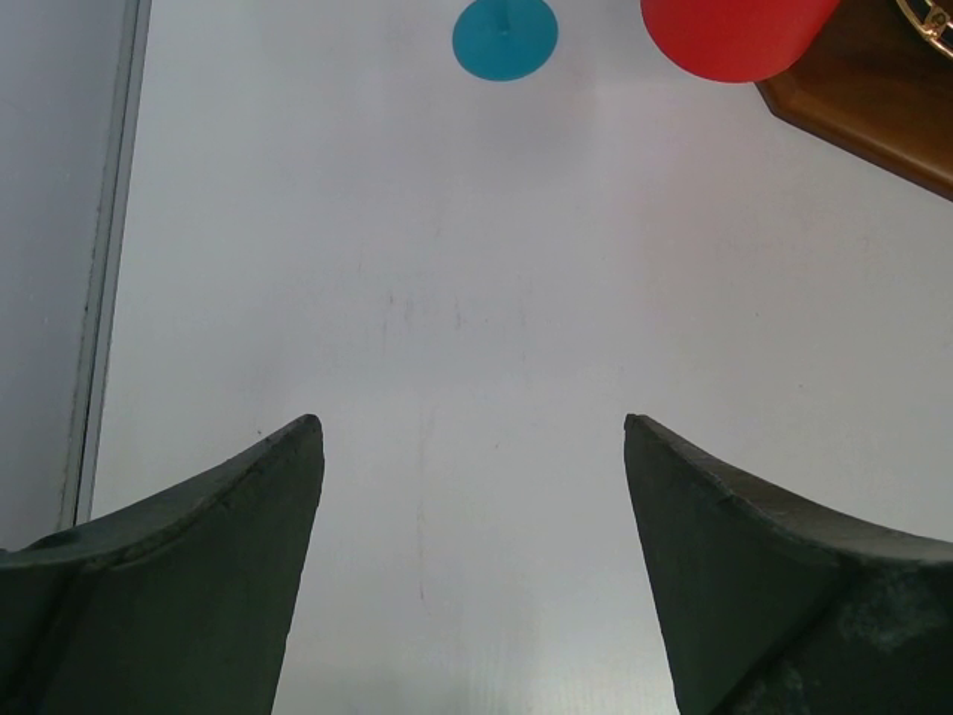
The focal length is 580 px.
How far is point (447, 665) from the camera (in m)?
0.33
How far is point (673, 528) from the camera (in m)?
0.11
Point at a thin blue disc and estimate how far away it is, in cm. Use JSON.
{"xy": [504, 37], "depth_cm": 40.7}
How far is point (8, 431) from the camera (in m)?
0.38
